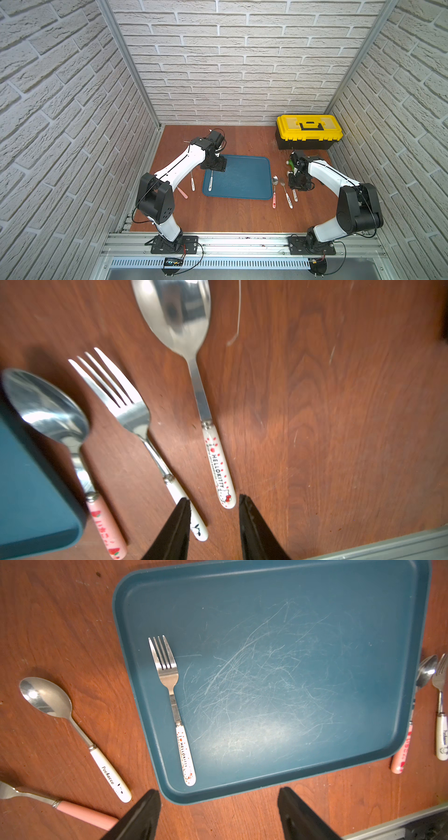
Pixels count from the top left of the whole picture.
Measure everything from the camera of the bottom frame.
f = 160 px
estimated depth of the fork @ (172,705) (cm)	19.1
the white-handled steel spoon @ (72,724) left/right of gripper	left
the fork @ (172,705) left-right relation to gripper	left
